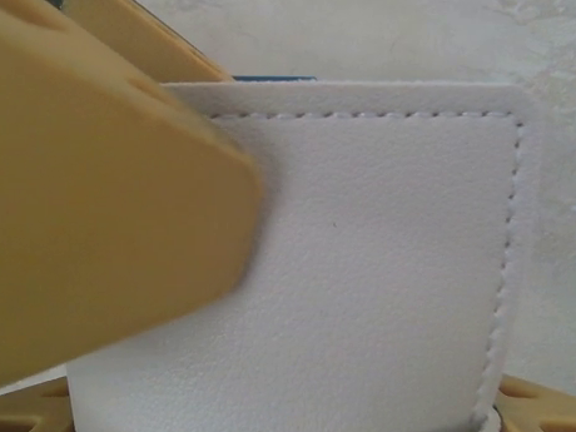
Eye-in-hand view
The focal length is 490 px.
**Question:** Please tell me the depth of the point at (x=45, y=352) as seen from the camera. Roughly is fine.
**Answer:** 4 cm

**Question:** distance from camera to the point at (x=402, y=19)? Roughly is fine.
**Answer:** 36 cm

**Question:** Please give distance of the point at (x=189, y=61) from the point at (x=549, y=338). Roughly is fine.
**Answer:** 20 cm

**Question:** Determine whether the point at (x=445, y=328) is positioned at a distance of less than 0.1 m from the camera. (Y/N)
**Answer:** Y

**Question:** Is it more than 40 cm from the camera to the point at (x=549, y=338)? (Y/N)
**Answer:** N

